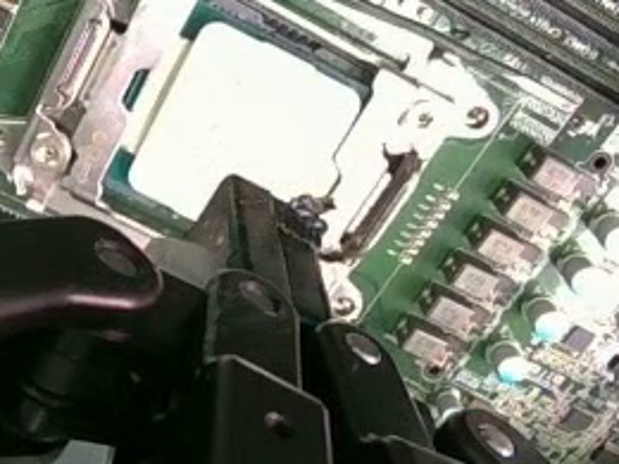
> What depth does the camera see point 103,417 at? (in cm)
10.6 cm
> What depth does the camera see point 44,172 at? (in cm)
21.1 cm
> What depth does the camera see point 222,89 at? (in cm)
20.2 cm
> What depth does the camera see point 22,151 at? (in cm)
20.9 cm
